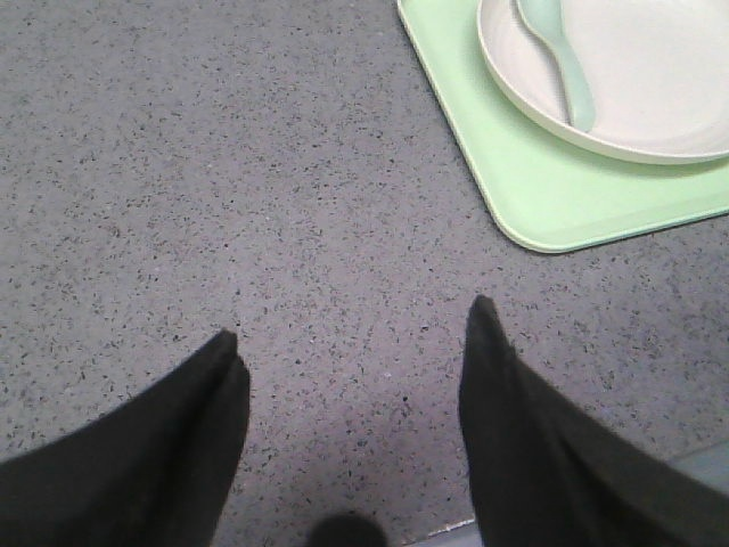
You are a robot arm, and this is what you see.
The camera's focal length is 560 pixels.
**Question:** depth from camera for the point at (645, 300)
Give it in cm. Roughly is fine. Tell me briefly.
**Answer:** The depth of the point at (645, 300) is 33 cm.

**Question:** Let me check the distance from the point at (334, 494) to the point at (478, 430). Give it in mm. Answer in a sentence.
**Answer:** A straight line from the point at (334, 494) to the point at (478, 430) would be 184 mm long.

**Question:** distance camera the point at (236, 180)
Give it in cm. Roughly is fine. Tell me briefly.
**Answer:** The point at (236, 180) is at a depth of 36 cm.

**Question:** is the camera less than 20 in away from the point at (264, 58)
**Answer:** Yes

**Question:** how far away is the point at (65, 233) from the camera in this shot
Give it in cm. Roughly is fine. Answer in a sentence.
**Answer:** Along the camera's viewing axis, the point at (65, 233) is 34 cm out.

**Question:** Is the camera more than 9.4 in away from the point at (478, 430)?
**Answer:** No

